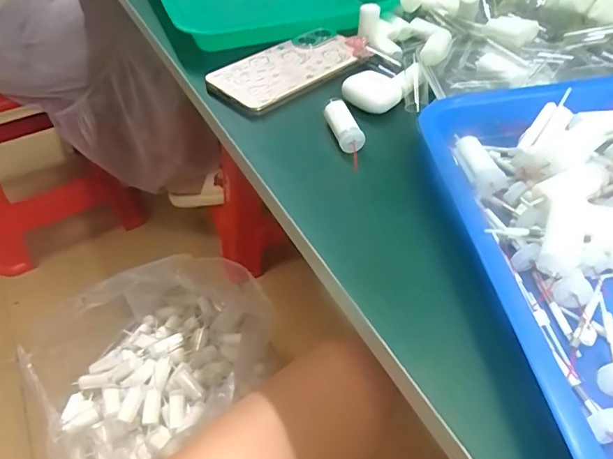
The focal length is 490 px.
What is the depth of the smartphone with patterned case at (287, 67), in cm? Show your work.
Edges: (224, 99), (366, 39)
Physical span: about 15.2 cm
Span in the image = sqrt((366 - 224)^2 + (99 - 39)^2) = 154 px
Distance = focal length * physical span / span in the image = 490 * 15.2 / 154 = 48.4 cm
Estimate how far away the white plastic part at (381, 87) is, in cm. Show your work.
Edges: (342, 93), (422, 81)
Physical span: about 7.5 cm
Span in the image = sqrt((422 - 342)^2 + (93 - 81)^2) = 81 px
Distance = focal length * physical span / span in the image = 490 * 7.5 / 81 = 45.4 cm
